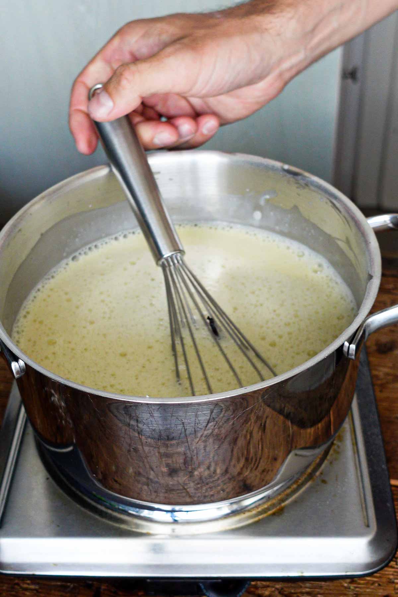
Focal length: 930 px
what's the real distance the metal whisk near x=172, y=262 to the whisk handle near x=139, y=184 approx 2 inches
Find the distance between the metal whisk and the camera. 21 inches.
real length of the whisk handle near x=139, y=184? That's around 4 inches.
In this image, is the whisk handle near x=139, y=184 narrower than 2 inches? Yep.
